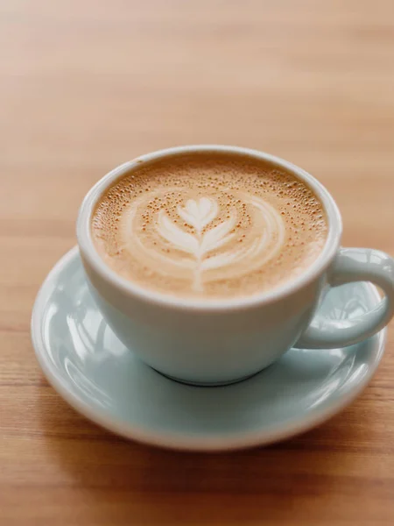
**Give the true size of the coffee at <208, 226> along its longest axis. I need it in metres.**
0.096 m

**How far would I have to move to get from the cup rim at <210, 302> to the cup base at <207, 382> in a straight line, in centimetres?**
4.8 cm

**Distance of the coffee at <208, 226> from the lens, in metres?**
0.413 m

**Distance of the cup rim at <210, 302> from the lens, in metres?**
0.367 m

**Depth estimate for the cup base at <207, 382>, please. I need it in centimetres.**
40.2 cm

